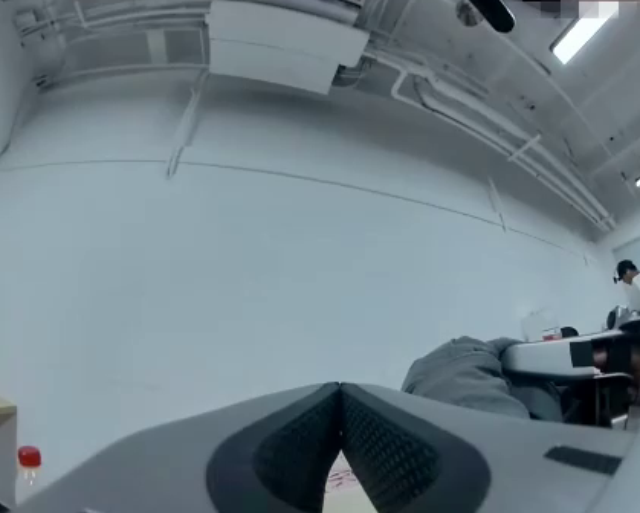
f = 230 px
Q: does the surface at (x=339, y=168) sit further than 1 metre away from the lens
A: yes
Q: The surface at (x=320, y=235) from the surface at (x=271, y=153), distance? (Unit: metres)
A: 0.67
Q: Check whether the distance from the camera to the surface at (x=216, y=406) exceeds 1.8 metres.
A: no
